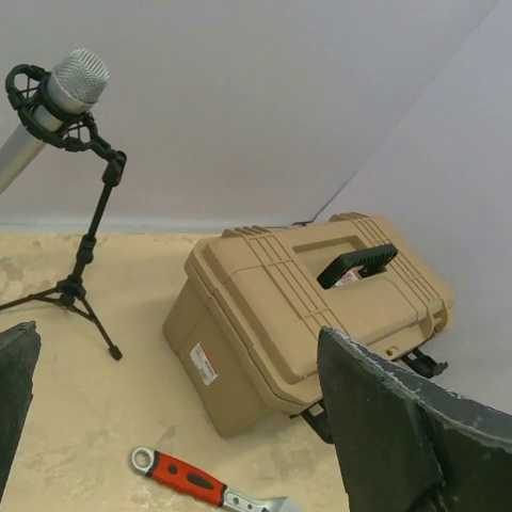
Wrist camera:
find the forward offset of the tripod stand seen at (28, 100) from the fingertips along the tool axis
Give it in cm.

32.3 centimetres

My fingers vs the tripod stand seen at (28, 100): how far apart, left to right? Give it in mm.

158 millimetres to the left

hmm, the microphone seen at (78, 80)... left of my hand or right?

left

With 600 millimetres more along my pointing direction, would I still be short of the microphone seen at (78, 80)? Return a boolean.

false

